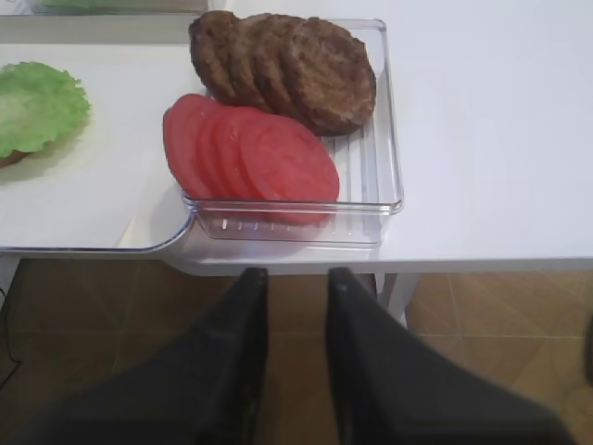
> How far must I translate sideways so my jaws align with the tomato slice located at <183, 120>?
6.9 centimetres left
> Estimate how much forward motion is left before the fingertips draw level with the tomato slice located at <183, 120>.
17.3 centimetres
> In the wrist camera, up or down from the end effector centerline, how far is the tomato slice located at <183, 120>?
1.6 centimetres up
